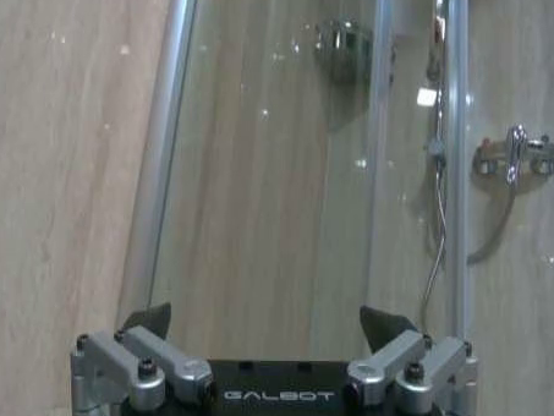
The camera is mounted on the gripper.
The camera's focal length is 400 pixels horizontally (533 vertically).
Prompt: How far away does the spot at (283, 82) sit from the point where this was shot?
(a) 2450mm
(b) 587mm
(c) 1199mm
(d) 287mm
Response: (c)

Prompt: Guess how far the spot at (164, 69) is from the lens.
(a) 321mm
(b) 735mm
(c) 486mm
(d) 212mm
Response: (b)

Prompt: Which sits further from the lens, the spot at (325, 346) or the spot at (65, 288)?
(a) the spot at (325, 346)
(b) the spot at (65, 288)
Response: (a)

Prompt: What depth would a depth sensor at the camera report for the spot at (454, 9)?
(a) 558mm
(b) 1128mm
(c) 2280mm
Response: (a)

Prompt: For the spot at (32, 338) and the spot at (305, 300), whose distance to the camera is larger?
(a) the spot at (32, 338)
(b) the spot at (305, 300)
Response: (b)

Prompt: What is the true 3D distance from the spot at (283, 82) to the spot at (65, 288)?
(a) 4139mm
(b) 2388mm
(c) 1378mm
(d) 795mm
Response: (d)

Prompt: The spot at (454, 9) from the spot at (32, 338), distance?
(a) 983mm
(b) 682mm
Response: (b)

